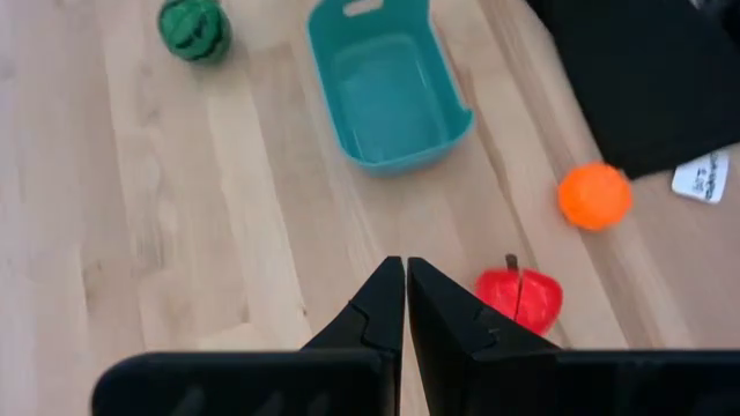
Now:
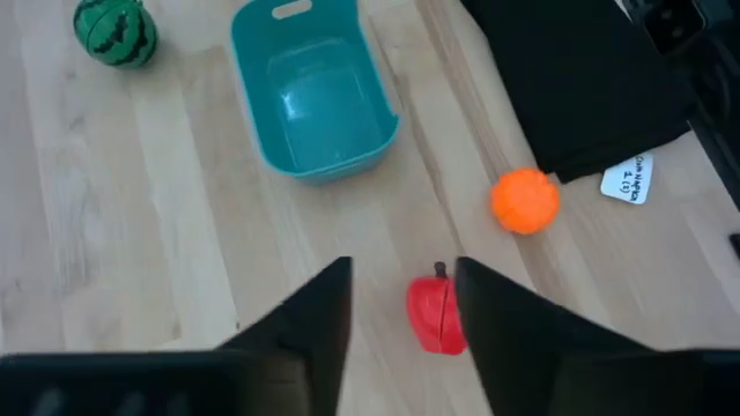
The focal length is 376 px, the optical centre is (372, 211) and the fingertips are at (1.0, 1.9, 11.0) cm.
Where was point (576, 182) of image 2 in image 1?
[644, 179]
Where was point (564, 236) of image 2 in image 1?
[633, 234]
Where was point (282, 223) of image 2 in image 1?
[347, 213]
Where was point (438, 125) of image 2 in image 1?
[503, 120]
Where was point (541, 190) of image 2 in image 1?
[611, 185]
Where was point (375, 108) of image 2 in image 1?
[441, 103]
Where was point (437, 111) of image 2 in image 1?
[502, 107]
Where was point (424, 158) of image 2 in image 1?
[488, 153]
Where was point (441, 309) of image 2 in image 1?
[516, 298]
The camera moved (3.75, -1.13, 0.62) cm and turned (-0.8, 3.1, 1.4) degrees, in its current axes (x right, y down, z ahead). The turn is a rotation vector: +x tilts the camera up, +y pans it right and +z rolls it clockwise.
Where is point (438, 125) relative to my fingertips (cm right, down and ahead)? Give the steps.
Match in image 1: (503, 120)
Lens distortion: small
Without the rotation = (503, 120) rotated by (0.8, -3.1, -1.4) degrees = (479, 113)
Parallax in x = 479 - 438 = 41 px
Pixels from centre = 479 - 372 = 107 px
Depth = (focal length · move right - pixels from centre · move ahead) / parallax = (376 · 3.75 - 107 · 0.62) / 41 = (1410 - 66.34) / 41 = 1343.66 / 41 = 32.8 cm
Right of the camera = (x - centre x) · depth / focal length = (438 - 372) · 32.8 / 376 = 5.8 cm
Down from the camera = (y - centre y) · depth / focal length = (125 - 211) · 32.8 / 376 = -7.5 cm
Offset = (right, down, depth) - fingertips = (5.8, -7.5, 32.8) - (1.0, 1.9, 11.0) = (4.8, -9.4, 21.8) cm
Would closing now pinch that exact spot? no
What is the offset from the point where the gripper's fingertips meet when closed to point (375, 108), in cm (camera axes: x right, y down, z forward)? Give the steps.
Match in image 1: (441, 103)
Lens distortion: small
Without the rotation = (441, 103) rotated by (0.8, -3.1, -1.4) degrees = (418, 97)
Parallax in x = 418 - 375 = 43 px
Pixels from centre = 418 - 372 = 46 px
Depth = (focal length · move right - pixels from centre · move ahead) / parallax = (376 · 3.75 - 46 · 0.62) / 43 = (1410 - 28.52) / 43 = 1381.48 / 43 = 32.1 cm
Right of the camera = (x - centre x) · depth / focal length = (375 - 372) · 32.1 / 376 = 0.3 cm
Down from the camera = (y - centre y) · depth / focal length = (108 - 211) · 32.1 / 376 = -8.8 cm
Offset = (right, down, depth) - fingertips = (0.3, -8.8, 32.1) - (1.0, 1.9, 11.0) = (-0.7, -10.7, 21.1) cm
Would closing now pinch that exact spot? no
